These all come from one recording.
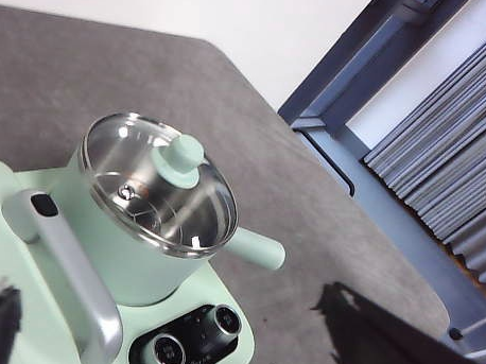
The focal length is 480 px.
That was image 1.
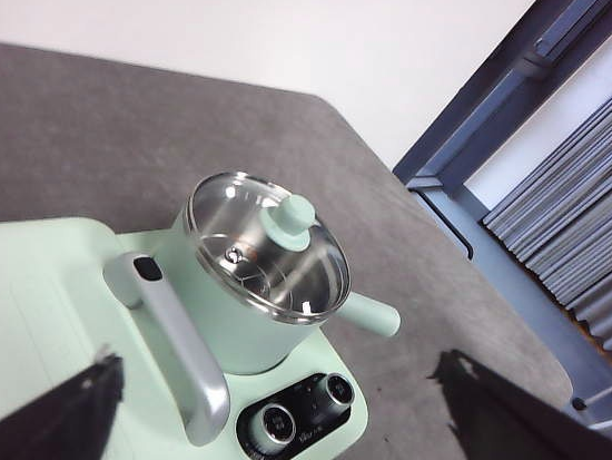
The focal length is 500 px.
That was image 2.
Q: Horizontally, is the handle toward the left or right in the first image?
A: left
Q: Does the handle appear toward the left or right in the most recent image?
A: left
